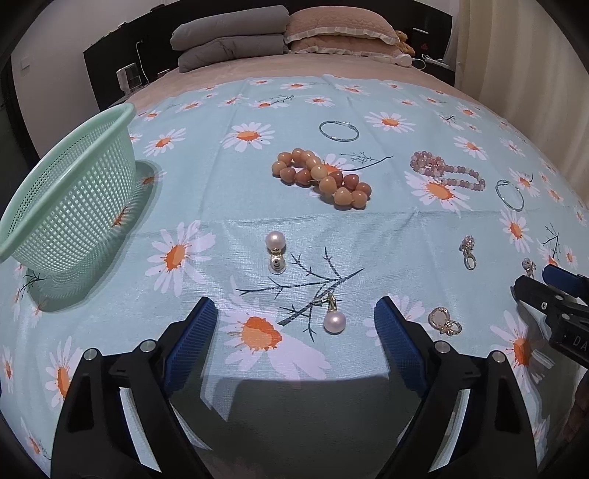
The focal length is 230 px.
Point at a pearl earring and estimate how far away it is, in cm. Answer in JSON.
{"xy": [275, 240], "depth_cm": 13.2}
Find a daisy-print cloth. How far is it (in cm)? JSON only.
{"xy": [283, 398], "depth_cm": 8.5}
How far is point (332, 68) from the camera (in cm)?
53.0
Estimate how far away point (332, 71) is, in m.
0.491
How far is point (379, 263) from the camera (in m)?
0.130
